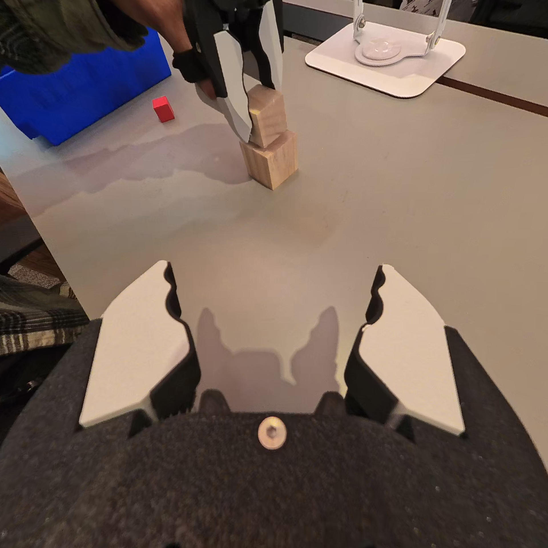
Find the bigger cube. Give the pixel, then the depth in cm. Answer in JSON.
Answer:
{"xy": [271, 163], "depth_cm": 27.3}

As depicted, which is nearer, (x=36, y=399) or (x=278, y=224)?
(x=36, y=399)

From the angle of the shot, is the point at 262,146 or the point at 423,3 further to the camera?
the point at 423,3

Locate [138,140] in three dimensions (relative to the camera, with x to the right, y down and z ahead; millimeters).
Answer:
(-233, -229, 395)

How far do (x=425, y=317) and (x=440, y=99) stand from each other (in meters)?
0.42

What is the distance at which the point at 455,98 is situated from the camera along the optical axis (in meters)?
0.33

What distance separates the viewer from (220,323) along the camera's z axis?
243 mm

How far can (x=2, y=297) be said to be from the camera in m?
0.29

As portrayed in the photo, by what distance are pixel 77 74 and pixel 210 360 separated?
0.51 m

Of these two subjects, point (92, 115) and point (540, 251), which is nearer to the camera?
point (540, 251)

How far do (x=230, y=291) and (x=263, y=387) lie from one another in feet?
0.34

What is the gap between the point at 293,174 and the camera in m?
0.32

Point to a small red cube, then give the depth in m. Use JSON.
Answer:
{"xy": [163, 109], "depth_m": 0.387}

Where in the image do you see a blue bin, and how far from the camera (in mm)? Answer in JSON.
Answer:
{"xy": [83, 86], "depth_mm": 389}

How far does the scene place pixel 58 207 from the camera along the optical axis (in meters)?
0.35

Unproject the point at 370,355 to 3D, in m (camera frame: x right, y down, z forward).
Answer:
(0.030, 0.025, 0.071)

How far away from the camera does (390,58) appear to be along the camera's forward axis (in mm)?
379

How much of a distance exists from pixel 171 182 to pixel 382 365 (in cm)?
36.8

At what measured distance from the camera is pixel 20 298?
1.009ft

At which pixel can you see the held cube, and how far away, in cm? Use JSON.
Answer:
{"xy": [267, 115], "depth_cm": 23.8}

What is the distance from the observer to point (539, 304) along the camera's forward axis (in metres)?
0.21
